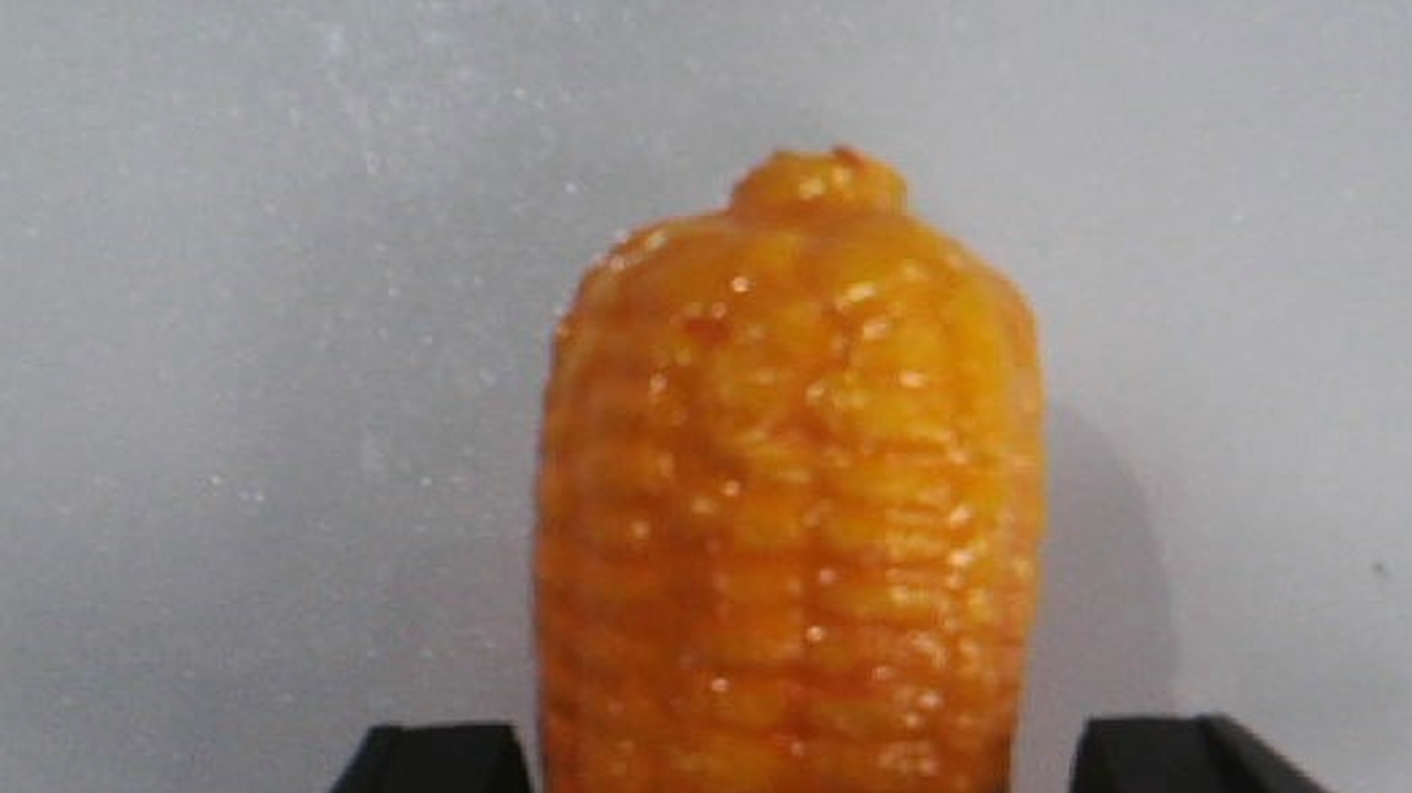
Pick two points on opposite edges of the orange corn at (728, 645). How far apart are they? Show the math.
Real size ≈ 3.8 cm
Endpoints: (535, 645), (1027, 645)
Apparent size = 1027 - 535 = 492 px
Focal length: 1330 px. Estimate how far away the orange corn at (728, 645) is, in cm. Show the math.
Depth = focal length · real size / apparent size = 1330 · 3.8 / 492 = 10.3 cm
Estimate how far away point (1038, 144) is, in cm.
14.3
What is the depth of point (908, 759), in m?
0.097
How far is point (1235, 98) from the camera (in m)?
0.142
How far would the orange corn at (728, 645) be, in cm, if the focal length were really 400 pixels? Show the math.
Depth = focal length · real size / apparent size = 400 · 3.8 / 492 = 3.1 cm
